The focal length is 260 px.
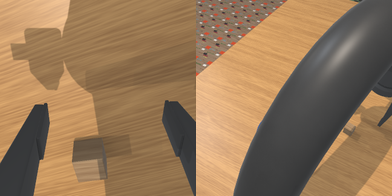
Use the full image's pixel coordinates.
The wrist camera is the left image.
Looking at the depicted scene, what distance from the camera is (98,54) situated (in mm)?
166

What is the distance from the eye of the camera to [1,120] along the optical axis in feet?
0.642

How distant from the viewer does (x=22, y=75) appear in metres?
0.174

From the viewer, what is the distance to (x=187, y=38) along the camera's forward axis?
16.1 centimetres

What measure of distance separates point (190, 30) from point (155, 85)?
4.3cm

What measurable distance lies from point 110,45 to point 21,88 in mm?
69

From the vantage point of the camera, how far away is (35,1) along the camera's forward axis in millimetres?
146

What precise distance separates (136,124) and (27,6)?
113mm

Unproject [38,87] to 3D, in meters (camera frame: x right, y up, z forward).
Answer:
(-0.041, 0.007, 0.180)

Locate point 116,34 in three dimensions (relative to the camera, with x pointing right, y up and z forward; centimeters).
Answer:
(1.1, 3.9, 15.8)

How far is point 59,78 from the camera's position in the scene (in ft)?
0.577

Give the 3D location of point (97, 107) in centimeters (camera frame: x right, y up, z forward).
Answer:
(-0.1, -0.7, 19.0)

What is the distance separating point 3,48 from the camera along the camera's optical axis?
0.534ft

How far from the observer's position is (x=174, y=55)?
0.167 m

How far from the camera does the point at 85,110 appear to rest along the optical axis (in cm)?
19.1
